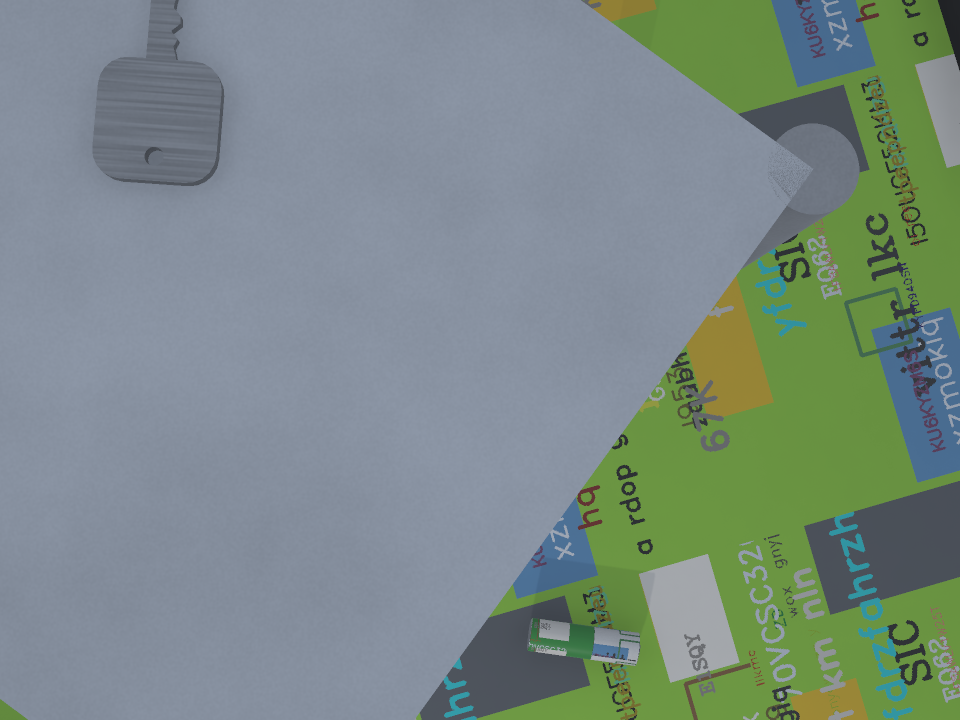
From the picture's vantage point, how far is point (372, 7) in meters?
0.296

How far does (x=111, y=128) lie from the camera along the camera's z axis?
28.9 centimetres

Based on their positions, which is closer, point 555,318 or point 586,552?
point 555,318

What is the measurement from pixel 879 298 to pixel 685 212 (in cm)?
65.3

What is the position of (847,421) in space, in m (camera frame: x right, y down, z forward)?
(0.242, 0.041, 0.903)

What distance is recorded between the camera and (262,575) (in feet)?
0.943

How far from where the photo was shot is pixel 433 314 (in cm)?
29.2

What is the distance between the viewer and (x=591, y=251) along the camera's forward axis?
29.4cm

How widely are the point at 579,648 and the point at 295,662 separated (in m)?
0.603

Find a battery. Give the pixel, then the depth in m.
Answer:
[583, 641], 0.869 m

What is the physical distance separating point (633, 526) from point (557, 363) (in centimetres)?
61.9

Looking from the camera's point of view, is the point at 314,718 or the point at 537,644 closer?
the point at 314,718

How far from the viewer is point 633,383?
29.2cm

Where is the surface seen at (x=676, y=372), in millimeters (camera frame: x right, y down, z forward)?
(129, 8, 903)

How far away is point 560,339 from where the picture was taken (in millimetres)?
292

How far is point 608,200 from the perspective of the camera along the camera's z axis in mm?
294

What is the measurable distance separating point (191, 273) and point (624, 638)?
63.1 cm
